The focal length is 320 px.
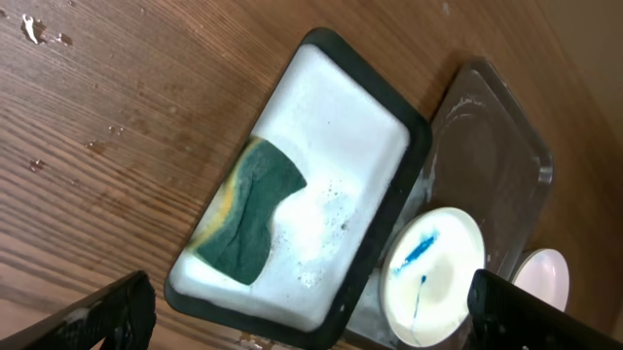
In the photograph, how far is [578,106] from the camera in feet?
1.888

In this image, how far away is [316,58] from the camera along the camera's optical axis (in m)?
0.314

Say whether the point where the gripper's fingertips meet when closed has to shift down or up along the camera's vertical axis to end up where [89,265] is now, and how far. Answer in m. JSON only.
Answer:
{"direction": "down", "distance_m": 0.038}

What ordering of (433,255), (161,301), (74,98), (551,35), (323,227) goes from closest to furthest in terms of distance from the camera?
(74,98) → (161,301) → (323,227) → (433,255) → (551,35)

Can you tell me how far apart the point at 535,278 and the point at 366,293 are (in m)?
0.367

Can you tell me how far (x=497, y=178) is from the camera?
47.9cm

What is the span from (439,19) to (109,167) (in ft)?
1.315

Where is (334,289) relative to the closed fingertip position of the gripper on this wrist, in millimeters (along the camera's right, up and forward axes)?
(25, -91, 252)

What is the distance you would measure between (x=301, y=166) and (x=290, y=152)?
0.019 m

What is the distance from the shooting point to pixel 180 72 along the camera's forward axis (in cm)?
26.4

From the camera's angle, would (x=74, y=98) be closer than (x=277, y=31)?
Yes

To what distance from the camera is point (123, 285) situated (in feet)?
0.267

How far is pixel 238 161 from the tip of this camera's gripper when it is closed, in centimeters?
20.8

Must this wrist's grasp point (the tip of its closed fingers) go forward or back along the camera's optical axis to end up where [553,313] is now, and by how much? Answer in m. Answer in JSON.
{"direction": "back", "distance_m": 0.029}

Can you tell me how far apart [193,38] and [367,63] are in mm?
171

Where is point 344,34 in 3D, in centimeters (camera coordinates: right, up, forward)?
(3.4, 15.0, 33.4)

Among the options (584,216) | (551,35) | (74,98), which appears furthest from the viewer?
(584,216)

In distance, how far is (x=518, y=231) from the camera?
0.520 metres

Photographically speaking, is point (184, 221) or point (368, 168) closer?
point (184, 221)

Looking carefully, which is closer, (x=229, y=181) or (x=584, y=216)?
(x=229, y=181)

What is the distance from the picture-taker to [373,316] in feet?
1.274

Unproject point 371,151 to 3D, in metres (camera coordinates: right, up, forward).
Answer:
(0.066, 0.027, 0.355)

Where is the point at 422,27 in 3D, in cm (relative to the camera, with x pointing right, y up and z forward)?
(13.6, 18.1, 38.4)

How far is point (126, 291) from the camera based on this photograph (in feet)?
0.269

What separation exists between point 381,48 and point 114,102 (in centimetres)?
27.3

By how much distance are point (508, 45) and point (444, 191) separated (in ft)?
0.807

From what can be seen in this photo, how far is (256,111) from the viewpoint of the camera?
0.298 m
